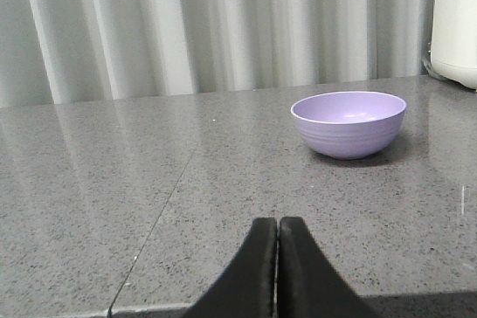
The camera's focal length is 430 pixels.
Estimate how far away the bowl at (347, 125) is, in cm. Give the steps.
Actual size: about 11.5 cm
Edge pixels: (296, 125), (400, 125)
Apparent size = 400 - 296 = 104 px
Distance = focal length * actual size / apparent size = 430 * 11.5 / 104 = 47.5 cm
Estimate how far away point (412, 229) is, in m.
0.36
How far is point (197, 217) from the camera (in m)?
0.41
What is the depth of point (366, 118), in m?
0.57
